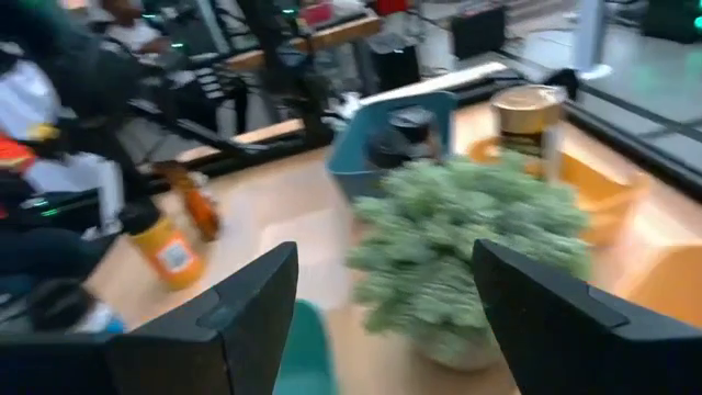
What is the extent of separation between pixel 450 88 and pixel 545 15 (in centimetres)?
399.8

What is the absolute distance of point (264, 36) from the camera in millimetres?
541

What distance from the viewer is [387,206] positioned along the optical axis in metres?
0.241

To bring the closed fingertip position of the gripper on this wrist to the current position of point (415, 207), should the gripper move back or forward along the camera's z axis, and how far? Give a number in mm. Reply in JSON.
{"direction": "forward", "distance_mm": 109}

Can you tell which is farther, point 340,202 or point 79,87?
point 340,202

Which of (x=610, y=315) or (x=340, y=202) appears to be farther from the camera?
(x=340, y=202)

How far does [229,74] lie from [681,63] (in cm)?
282.9

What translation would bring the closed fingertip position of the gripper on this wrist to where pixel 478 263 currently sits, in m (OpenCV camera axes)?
(0.027, 0.001, -0.007)

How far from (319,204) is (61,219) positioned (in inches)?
22.39

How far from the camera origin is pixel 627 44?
2.750 metres

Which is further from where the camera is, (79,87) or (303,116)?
(303,116)

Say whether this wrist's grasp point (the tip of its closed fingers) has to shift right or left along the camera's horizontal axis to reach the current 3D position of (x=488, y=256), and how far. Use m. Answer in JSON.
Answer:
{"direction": "right", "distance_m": 0.027}

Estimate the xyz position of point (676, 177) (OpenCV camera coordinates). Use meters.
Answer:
(0.319, -0.020, 0.344)

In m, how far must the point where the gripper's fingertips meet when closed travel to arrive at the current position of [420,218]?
0.114

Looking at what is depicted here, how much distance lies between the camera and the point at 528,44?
335.1 centimetres

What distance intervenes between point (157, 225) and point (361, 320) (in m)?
0.241

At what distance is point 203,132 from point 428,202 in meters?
0.522

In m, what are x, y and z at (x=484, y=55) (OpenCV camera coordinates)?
(1.297, -1.360, 3.392)

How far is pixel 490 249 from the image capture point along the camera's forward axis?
95 millimetres

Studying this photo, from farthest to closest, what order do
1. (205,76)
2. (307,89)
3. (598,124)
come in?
(205,76) → (307,89) → (598,124)

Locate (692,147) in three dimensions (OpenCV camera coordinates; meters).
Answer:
(1.564, -0.226, 1.605)

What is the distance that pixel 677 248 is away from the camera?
0.215 m

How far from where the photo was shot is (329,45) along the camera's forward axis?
179.4 cm

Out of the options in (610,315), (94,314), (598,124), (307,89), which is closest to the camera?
(610,315)

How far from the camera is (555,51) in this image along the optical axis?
9.958 ft

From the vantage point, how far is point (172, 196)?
647 mm

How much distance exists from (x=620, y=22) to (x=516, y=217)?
4065 mm
